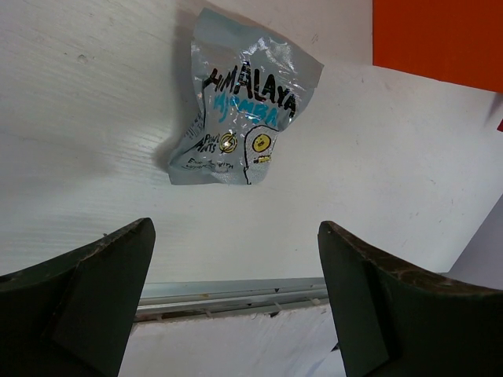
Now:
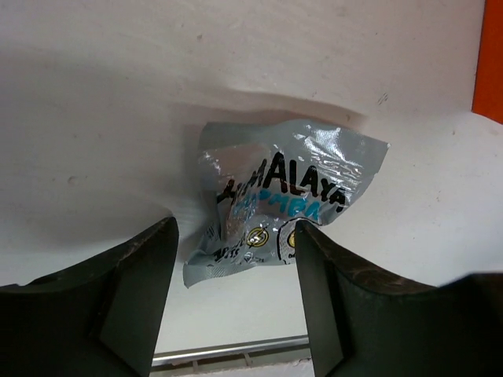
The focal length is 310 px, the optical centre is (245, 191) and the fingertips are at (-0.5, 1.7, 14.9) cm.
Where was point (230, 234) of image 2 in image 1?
[211, 124]
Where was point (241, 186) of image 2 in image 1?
[221, 79]
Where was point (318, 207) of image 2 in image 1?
[276, 114]
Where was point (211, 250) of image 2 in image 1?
[192, 144]
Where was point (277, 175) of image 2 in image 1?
[244, 83]
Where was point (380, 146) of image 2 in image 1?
[318, 65]
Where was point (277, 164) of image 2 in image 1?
[244, 73]
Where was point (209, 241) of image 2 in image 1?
[190, 140]
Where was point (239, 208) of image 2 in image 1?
[218, 103]
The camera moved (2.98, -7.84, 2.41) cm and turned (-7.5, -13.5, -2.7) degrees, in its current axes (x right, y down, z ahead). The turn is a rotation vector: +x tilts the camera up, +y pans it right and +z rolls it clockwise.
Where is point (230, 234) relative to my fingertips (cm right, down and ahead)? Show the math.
Match in image 1: (211, 124)
Lens distortion: small
Without the rotation = (211, 124) rotated by (7.5, 13.5, 2.7) degrees = (289, 80)
Disparity in y = 80 - 234 = -154 px
Pixels from centre = 80 - 191 = -111 px
Depth = (focal length * move down - pixels from centre * move ahead) / disparity = (310 * (-7.84) - (-111) * 2.41) / (-154) = (-2430.4 - (-267.51)) / (-154) = -2162.89 / (-154) = 14.0 cm
Right of the camera = (x - centre x) * depth / focal length = (230 - 245) * 14.0 / 310 = -0.7 cm
Down from the camera = (y - centre y) * depth / focal length = (234 - 191) * 14.0 / 310 = 1.9 cm
From the fingertips = (right, down, depth) - fingertips = (-0.7, 1.9, 14.0) - (-0.5, 1.7, 14.9) = (-0.2, 0.2, -0.9) cm
Is that point where the fingertips would close? yes
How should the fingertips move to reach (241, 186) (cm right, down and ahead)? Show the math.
Match in image 1: (221, 79)
Lens distortion: small
Without the rotation = (221, 79) rotated by (7.5, 13.5, 2.7) degrees = (302, 29)
Disparity in y = 29 - 186 = -157 px
Pixels from centre = 29 - 191 = -162 px
Depth = (focal length * move down - pixels from centre * move ahead) / disparity = (310 * (-7.84) - (-162) * 2.41) / (-157) = (-2430.4 - (-390.42)) / (-157) = -2039.98 / (-157) = 13.0 cm
Right of the camera = (x - centre x) * depth / focal length = (241 - 245) * 13.0 / 310 = -0.2 cm
Down from the camera = (y - centre y) * depth / focal length = (186 - 191) * 13.0 / 310 = -0.2 cm
From the fingertips = (right, down, depth) - fingertips = (-0.2, -0.2, 13.0) - (-0.5, 1.7, 14.9) = (0.3, -1.9, -1.9) cm
Is that point where the fingertips would close? no
